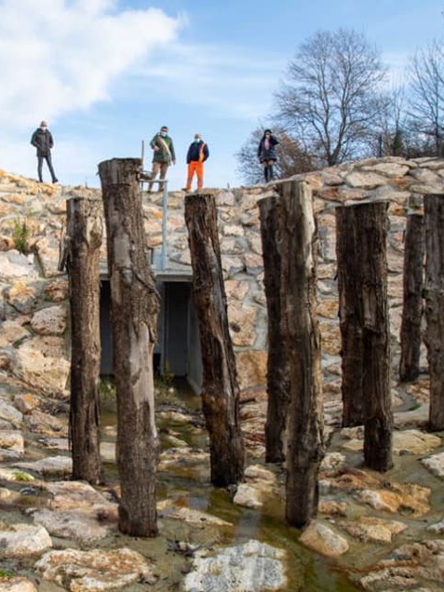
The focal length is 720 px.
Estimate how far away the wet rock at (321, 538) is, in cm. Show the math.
Edges: (304, 527), (347, 551)
True size ≈ 30.6 cm
Size in pixels = sqrt((347 - 304)^2 + (551 - 527)^2) = 49 px
Depth = focal length * true size / size in pixels = 720 * 30.6 / 49 = 449.6 cm
